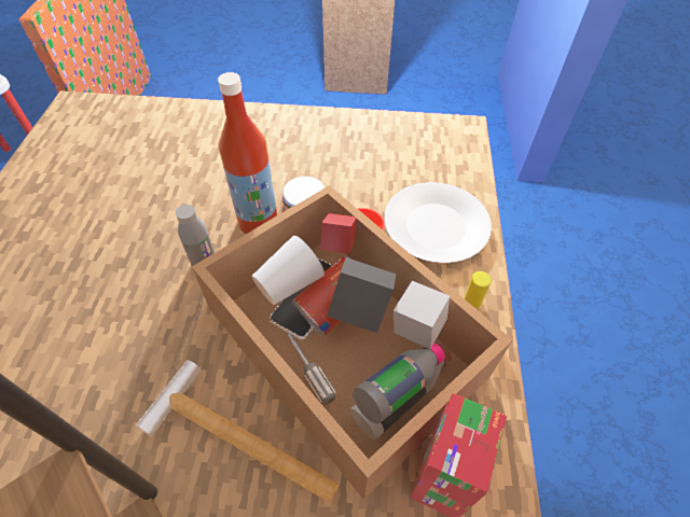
### What distance is the hammer at (230, 433) from the camera at?
The distance from the camera to the hammer at (230, 433) is 65.8 cm.

### How long would a straight line from the box at (459, 457) to the point at (587, 390) be?
The box at (459, 457) and the point at (587, 390) are 110.1 cm apart.

### farther from camera: the point at (587, 390) than the block at (361, 295)? Yes or no?
yes

### How far off is the point at (239, 262) from the hammer at (230, 433)?
In the real scene, the hammer at (230, 433) and the point at (239, 262) are separated by 25.2 cm, point to point.

### I'm wondering how far the point at (688, 236) is from the block at (361, 295).
The direct distance between the block at (361, 295) and the point at (688, 236) works out to 167.9 cm.

